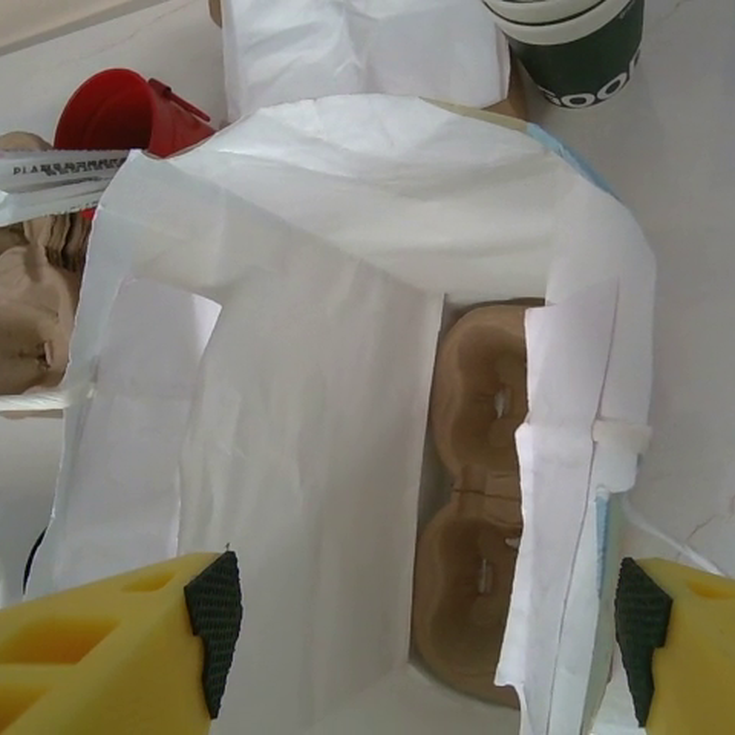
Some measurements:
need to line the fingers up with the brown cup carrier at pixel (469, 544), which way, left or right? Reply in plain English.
Right, I think.

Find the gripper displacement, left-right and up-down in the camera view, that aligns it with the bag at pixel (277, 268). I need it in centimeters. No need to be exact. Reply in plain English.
Go 6 cm to the left and 0 cm up.

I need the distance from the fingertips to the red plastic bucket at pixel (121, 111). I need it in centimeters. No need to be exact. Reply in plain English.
Distance is 45 cm.

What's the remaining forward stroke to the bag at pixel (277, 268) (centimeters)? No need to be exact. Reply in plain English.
16 cm.

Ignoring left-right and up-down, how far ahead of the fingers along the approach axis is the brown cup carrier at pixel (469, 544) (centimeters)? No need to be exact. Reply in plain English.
Around 20 cm forward.

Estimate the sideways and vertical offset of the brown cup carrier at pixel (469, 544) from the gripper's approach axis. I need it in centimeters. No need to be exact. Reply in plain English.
The sideways and vertical offset from the gripper's axis to the brown cup carrier at pixel (469, 544) is 3 cm to the right and 18 cm down.

